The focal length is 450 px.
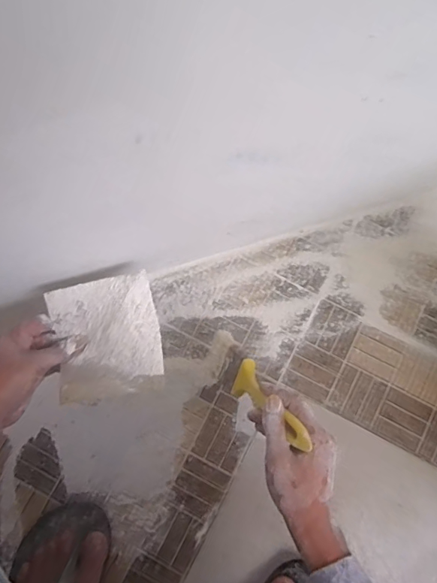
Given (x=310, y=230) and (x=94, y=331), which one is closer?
(x=94, y=331)

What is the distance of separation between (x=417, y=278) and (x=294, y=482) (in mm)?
365

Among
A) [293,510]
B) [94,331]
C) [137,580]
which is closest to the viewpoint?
[293,510]

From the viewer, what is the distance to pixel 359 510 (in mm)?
605

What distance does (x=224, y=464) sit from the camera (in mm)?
591

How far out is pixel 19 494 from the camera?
581 mm

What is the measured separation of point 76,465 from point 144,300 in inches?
10.01

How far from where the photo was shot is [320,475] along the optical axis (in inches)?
16.46

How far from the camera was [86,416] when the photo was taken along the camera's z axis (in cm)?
60.1

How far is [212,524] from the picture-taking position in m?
0.58

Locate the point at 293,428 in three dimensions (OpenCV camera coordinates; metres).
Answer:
(0.073, 0.132, 0.431)

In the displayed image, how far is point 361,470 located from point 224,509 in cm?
19.8

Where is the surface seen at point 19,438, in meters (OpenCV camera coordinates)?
(-0.265, 0.195, 0.596)

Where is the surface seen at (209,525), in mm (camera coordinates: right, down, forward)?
(-12, 302, 577)

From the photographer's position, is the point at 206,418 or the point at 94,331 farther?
the point at 206,418

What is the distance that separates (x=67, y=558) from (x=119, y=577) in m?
0.07

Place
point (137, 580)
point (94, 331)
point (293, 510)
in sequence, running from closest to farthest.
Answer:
point (293, 510) → point (94, 331) → point (137, 580)

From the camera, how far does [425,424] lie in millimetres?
600

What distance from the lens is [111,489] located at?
1.917ft

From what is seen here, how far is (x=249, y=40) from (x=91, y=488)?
0.69m

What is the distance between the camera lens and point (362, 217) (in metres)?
0.65

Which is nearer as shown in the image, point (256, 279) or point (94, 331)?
point (94, 331)

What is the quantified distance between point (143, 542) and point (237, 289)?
0.35m
